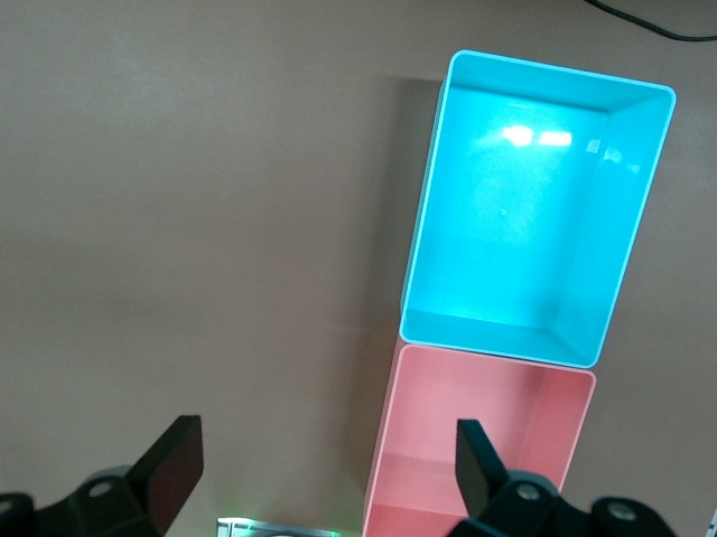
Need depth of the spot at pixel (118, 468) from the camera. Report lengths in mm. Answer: Maybe 655 mm.
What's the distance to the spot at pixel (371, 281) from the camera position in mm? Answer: 592 mm from the camera.
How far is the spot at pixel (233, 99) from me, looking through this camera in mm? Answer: 540 mm from the camera.
